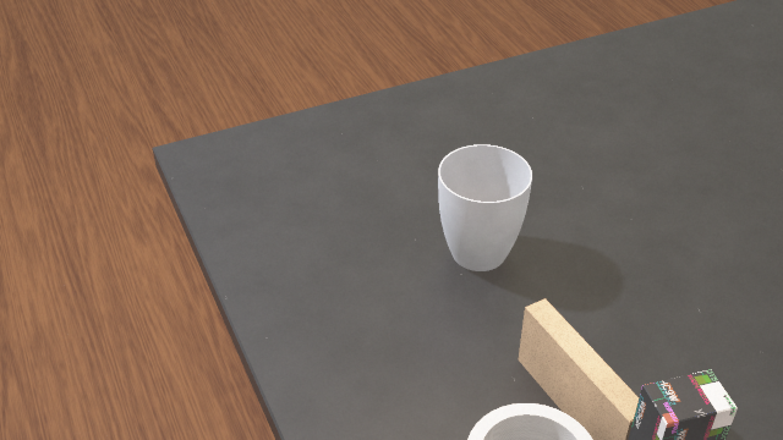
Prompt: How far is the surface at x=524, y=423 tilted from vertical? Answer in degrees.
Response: 0

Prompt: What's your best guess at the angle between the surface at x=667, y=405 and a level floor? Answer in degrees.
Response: 0

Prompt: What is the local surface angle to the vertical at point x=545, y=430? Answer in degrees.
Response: 0

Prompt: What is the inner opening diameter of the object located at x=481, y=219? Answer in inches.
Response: 3.2

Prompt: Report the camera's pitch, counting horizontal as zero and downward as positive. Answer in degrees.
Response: 41

